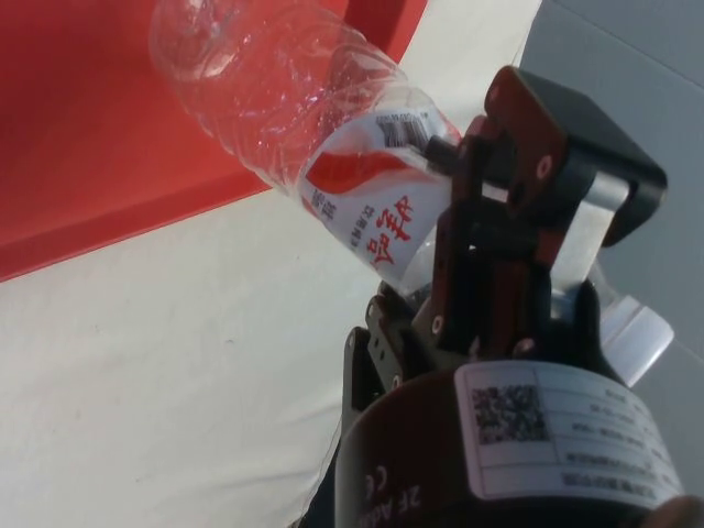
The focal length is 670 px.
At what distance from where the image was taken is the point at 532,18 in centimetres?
56.1

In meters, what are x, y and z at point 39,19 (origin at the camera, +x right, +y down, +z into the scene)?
(-0.120, -0.098, 0.257)

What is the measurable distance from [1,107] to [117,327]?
18.3cm

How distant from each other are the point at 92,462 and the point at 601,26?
93.9 cm

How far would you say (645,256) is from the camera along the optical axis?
44.11 inches

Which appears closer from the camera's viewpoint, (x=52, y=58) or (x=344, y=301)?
(x=52, y=58)

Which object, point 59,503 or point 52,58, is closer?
point 52,58

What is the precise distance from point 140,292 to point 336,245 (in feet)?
0.646

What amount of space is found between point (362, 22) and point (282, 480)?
66.5 centimetres

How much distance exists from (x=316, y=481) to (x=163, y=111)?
788 millimetres

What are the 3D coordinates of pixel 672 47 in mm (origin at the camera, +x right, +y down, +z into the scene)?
(457, -327, 967)

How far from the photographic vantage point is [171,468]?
2.037 ft

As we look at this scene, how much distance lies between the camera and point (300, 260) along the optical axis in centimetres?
54.2

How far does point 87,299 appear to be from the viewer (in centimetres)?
38.5

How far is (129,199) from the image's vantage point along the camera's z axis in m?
0.354

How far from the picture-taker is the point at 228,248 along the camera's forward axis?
0.455 meters

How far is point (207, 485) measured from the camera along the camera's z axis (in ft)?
2.338

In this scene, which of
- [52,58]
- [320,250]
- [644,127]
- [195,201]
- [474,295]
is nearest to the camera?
[474,295]

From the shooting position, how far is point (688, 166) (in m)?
1.013

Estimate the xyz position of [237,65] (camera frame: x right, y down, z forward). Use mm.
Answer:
(-44, -79, 252)

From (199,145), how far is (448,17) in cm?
21.2

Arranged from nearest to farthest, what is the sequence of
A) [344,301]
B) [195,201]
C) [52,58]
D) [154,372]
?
[52,58] → [195,201] → [154,372] → [344,301]

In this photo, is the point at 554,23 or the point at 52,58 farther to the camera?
the point at 554,23
